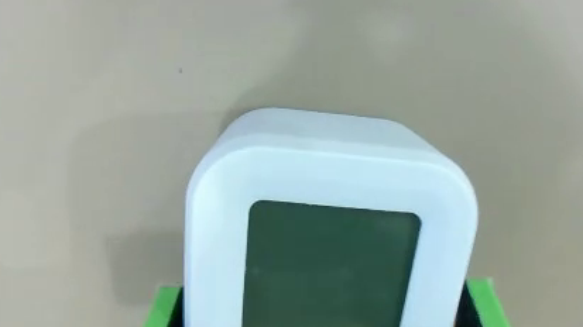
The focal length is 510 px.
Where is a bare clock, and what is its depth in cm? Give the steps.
Pixel: (332, 282)
Endpoints: (185, 289), (458, 294)
Size in the image = √((458 - 185)² + (294 - 289)²) = 273 px
Actual size ≈ 6.1 cm
Depth = focal length × actual size / size in the image = 510 × 6.1 / 273 = 11.4 cm
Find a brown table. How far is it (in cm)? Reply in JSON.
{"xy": [37, 14], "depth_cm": 14.5}
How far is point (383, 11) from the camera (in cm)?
15.0
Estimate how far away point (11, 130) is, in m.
0.154
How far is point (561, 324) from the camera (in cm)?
18.3
